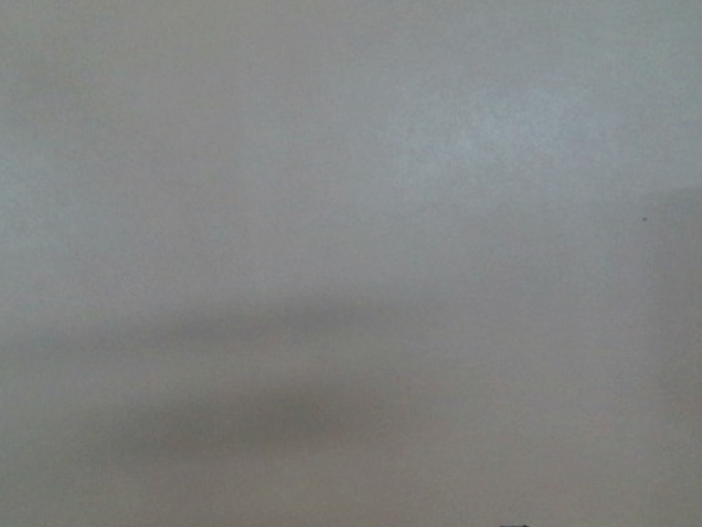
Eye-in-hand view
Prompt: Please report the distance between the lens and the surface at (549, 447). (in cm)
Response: about 60.1 centimetres

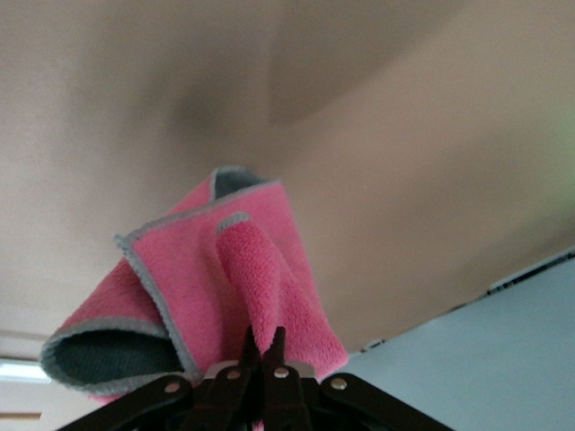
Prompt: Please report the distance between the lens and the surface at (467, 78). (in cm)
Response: about 33.5 centimetres

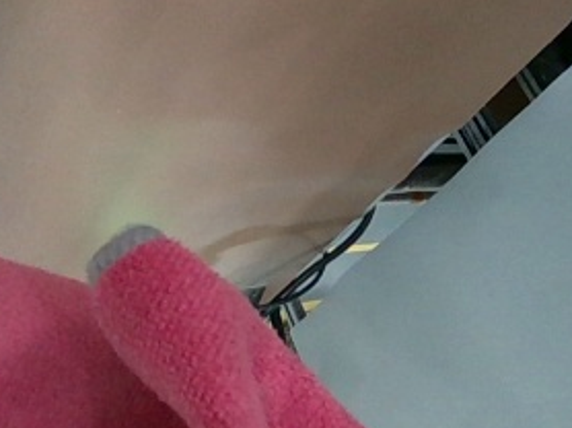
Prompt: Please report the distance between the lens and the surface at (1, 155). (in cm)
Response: about 58.2 centimetres

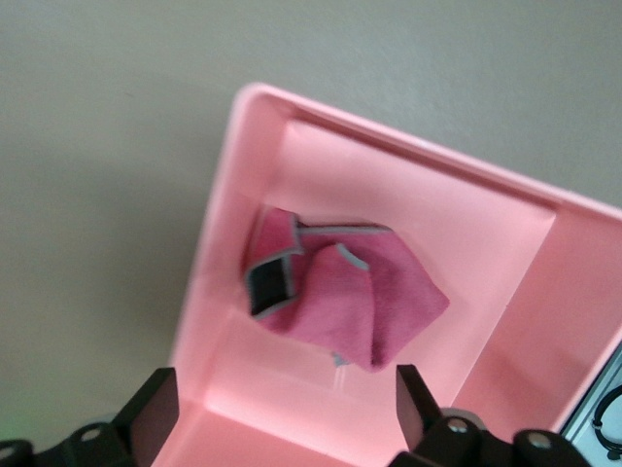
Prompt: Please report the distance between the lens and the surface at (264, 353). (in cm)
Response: about 35.2 centimetres

